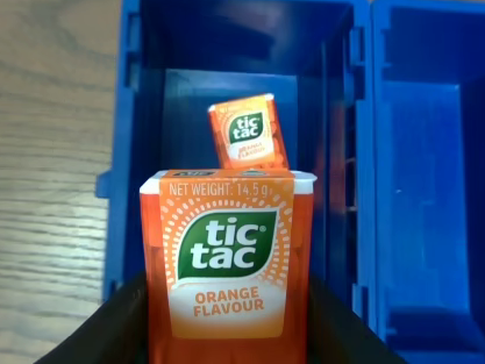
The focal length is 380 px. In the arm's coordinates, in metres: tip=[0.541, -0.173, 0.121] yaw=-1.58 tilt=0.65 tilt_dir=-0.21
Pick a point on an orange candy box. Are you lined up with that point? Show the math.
Orange candy box: pixel (228, 265)
Going straight down, the gripper lands at: (220, 295)
Error right in the picture: about -0.001 m
Error up in the picture: about 0.010 m
Picture right, in the arm's axes = (cos(yaw), sin(yaw)) = (cos(-1.58), sin(-1.58)) = (-0.009, -1.000)
Picture up, in the arm's axes = (-sin(yaw), cos(yaw)) = (1.000, -0.009)
Move = error right * picture right + error up * picture up = -0.001 * (-0.009, -1.000) + 0.010 * (1.000, -0.009) = (0.010, 0.001) m
Target = tip + move = (0.541, -0.173) + (0.010, 0.001) = (0.551, -0.172) m
Distance to move = sqrt(0.010^2 + 0.001^2) = 0.010 m
Lined up (within 0.02 m)? 0.010 < 0.02, so yes
